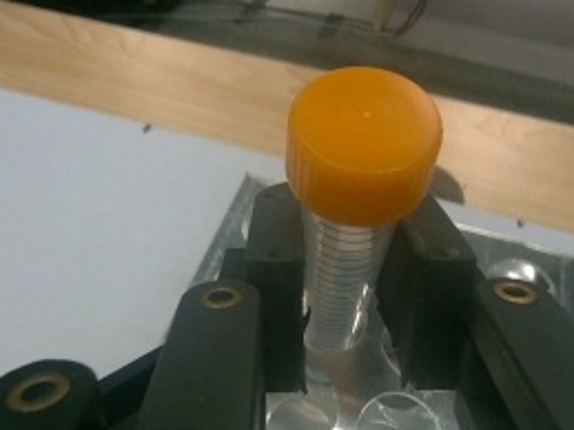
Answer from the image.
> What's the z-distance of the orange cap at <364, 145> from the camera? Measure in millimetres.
61 millimetres
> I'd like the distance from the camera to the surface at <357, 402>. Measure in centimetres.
11.2 centimetres
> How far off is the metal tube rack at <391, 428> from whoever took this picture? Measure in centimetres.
10.8 centimetres
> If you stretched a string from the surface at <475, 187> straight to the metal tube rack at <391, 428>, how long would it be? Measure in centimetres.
19.1 centimetres
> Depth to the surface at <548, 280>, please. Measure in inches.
5.1 inches
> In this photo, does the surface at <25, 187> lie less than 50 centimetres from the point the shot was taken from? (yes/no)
yes
